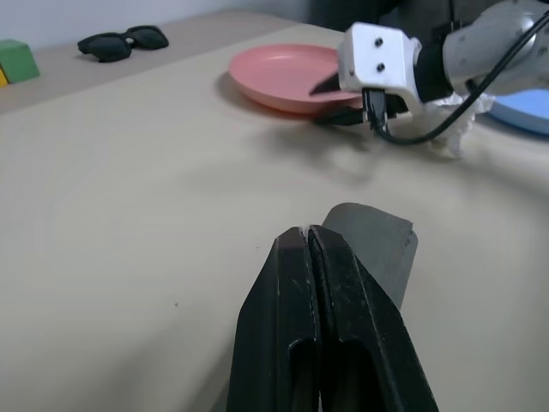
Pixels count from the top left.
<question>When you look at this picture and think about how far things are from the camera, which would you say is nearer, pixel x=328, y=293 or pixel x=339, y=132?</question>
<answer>Pixel x=328, y=293.</answer>
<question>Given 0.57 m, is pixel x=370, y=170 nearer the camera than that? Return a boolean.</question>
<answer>True</answer>
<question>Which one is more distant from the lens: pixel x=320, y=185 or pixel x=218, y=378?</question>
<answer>Pixel x=320, y=185.</answer>
